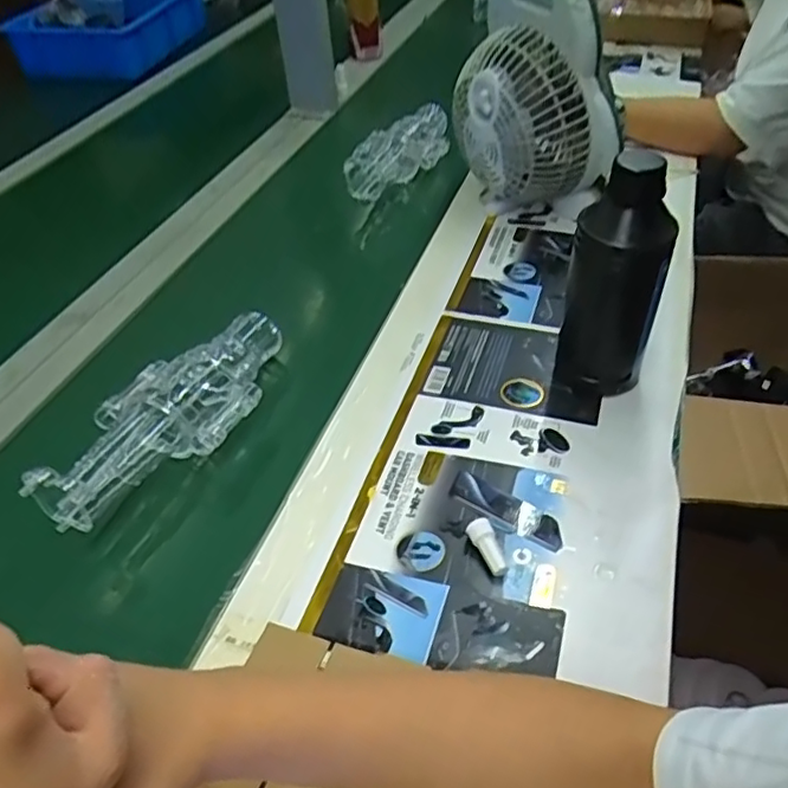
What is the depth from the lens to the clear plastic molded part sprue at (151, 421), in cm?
64.0
